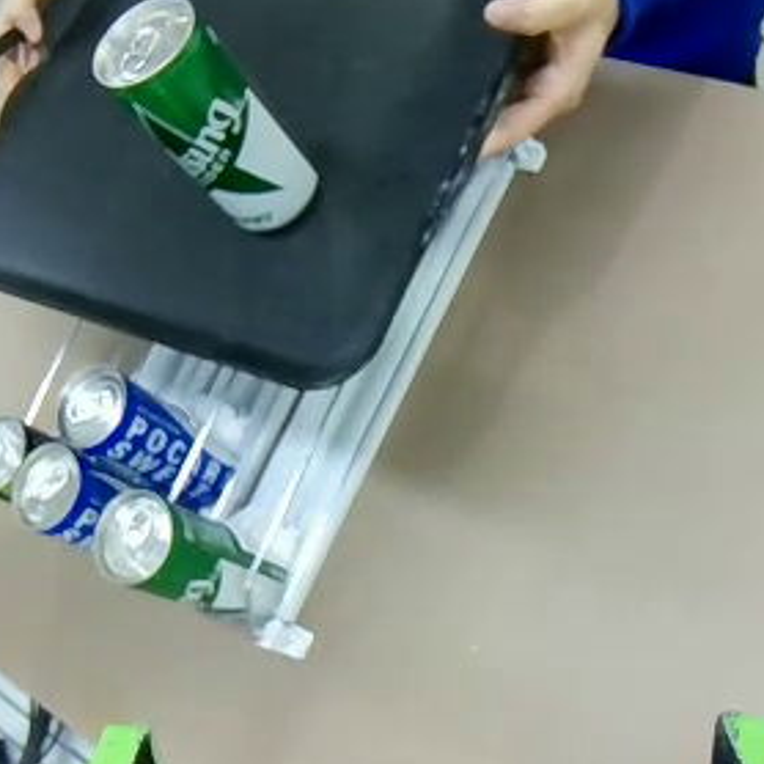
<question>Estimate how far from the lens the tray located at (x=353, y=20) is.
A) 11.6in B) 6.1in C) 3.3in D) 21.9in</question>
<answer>D)</answer>
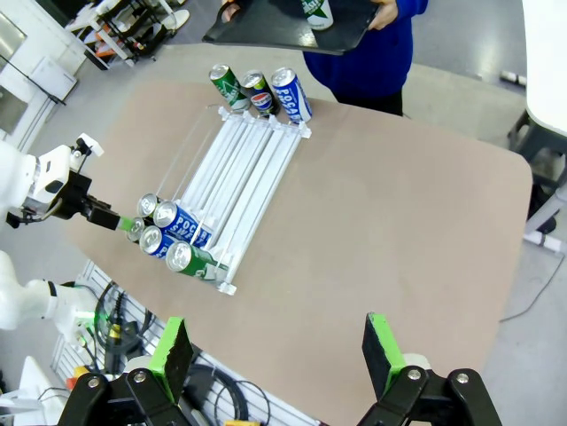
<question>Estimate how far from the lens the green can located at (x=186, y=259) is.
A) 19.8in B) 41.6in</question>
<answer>A)</answer>
